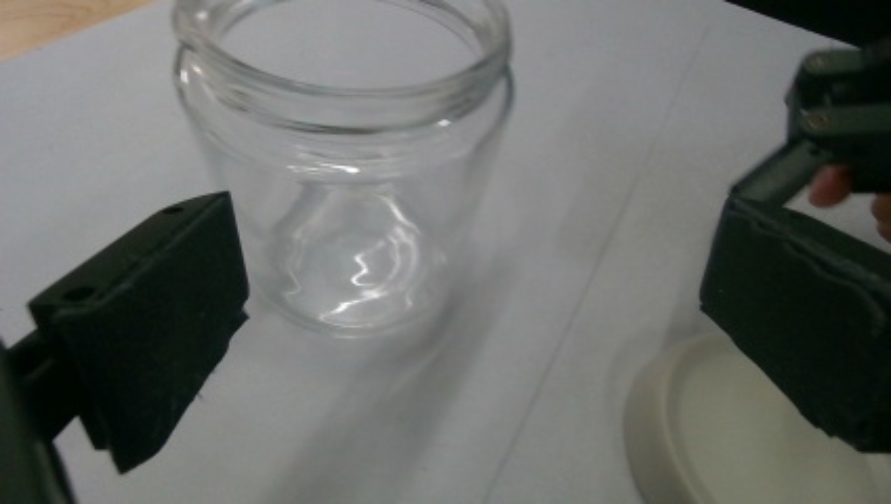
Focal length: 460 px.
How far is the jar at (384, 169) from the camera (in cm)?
21.6
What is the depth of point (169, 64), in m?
0.239
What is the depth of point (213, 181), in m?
0.199
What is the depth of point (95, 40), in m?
0.241
